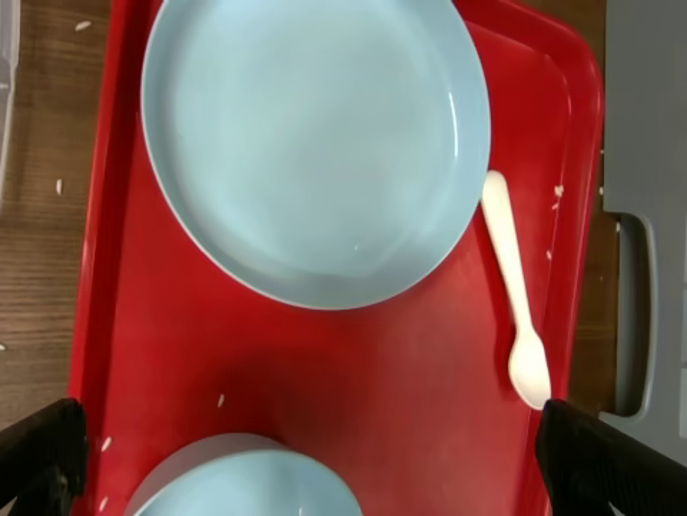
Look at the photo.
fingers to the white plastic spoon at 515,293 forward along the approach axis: 184 millimeters.
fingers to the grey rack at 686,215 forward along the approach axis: 205 millimeters.
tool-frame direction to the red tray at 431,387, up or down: Down.
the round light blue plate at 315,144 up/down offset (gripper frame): 20 millimeters up.
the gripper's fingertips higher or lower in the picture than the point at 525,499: Higher.
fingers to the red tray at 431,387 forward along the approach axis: 149 millimeters.
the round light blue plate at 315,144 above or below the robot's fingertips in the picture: Above.
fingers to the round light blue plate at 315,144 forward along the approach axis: 170 millimeters.
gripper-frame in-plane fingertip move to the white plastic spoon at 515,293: 127 millimeters right, then 76 millimeters down.
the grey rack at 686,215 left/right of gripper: Right.
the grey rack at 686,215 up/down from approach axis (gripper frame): 31 millimeters down.
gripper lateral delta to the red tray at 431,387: 71 millimeters right.
